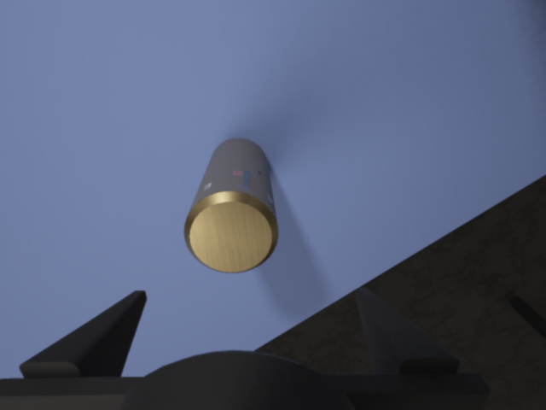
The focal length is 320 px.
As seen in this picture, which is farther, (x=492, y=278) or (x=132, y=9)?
(x=492, y=278)

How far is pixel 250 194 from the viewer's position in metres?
0.169

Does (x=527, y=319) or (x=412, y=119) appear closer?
(x=412, y=119)

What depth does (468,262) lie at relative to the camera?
1.411 m

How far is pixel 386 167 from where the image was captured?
12.05 inches

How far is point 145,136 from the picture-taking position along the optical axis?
27.9 cm

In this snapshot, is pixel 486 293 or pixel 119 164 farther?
pixel 486 293

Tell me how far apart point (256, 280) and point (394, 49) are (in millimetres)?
261

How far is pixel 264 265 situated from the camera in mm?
345

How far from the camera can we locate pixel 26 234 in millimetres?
312

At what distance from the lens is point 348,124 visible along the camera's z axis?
286 mm

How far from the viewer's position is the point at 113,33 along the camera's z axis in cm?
24.5

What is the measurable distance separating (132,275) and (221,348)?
0.145m

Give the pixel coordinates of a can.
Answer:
[233,210]

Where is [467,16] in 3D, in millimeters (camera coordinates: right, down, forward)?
(158, -152, 256)

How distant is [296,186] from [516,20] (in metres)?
0.227

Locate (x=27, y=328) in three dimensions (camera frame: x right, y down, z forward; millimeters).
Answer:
(-280, 141, 360)

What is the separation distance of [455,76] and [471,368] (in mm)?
1980
